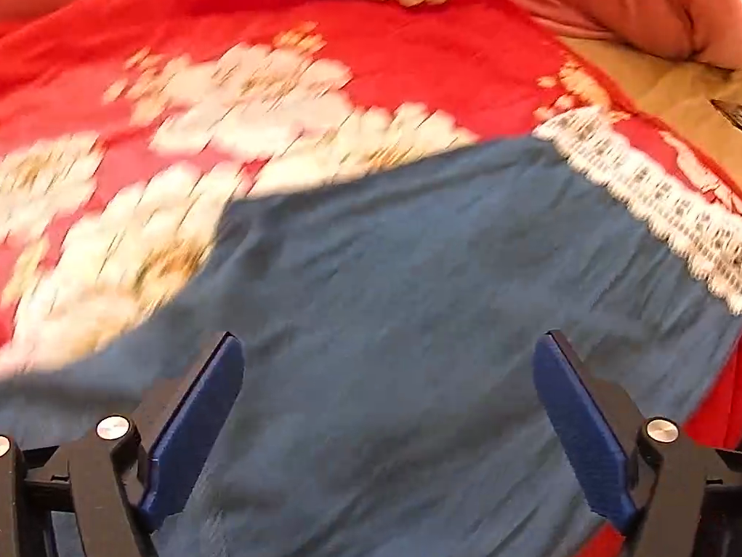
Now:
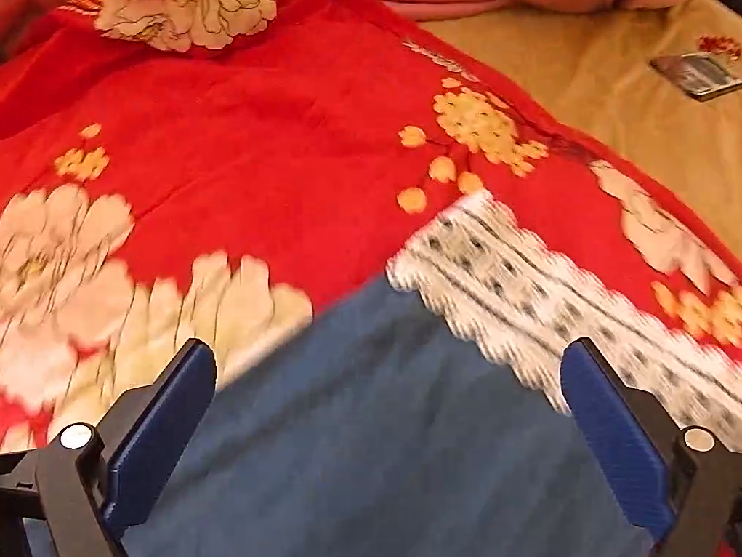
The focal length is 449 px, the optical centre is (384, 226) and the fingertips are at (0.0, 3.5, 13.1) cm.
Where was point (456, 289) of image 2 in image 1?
[573, 149]
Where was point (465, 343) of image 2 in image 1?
[577, 173]
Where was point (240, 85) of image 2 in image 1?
[427, 30]
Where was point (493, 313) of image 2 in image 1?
[595, 165]
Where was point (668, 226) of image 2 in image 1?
[708, 173]
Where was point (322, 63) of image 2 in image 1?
[487, 31]
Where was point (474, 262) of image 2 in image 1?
[585, 139]
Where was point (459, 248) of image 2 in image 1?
[578, 130]
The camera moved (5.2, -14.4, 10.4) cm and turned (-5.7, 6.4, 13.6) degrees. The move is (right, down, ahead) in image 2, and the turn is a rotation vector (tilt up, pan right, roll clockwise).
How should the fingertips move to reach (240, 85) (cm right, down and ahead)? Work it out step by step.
In image 1: (427, 30)
Lens distortion: too large to triangulate
Estimated depth ≈ 31.1 cm
Right of the camera ≈ -10.7 cm
Down from the camera ≈ -10.5 cm
Offset = (right, down, depth) - fingertips = (-10.7, -10.5, 31.1) - (0.0, 3.5, 13.1) = (-10.7, -14.0, 18.0) cm
Between the fingers? no
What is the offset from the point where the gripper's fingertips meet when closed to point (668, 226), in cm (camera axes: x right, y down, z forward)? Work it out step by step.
In image 1: (708, 173)
Lens distortion: too large to triangulate
Estimated depth ≈ 24.1 cm
Right of the camera ≈ 17.9 cm
Down from the camera ≈ 0.0 cm
Offset = (right, down, depth) - fingertips = (17.9, 0.0, 24.1) - (0.0, 3.5, 13.1) = (17.9, -3.5, 11.0) cm
Between the fingers? no
